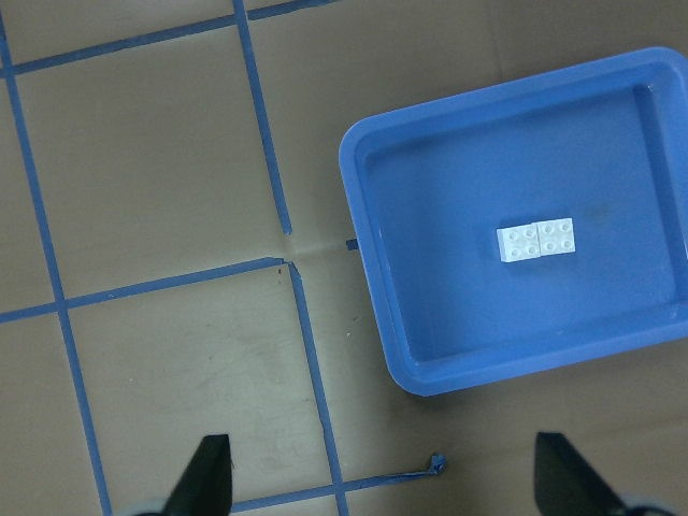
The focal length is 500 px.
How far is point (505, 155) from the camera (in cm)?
48.8
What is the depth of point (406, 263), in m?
0.495
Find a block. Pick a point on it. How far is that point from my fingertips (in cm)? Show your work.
Where the fingertips would meet: at (385, 438), depth ≈ 16.0 cm
Block: at (517, 241), depth ≈ 47.2 cm
Ahead = object depth - fingertip depth = 47.2 - 16.0 = 31.2 cm
Right of the fingertips ≈ 14.9 cm
Down from the fingertips ≈ -7.5 cm
Distance = √(ahead² + right² + down²) = √(31.2² + 14.9² + (-7.5)²) = 35.4 cm
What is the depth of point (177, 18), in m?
0.493
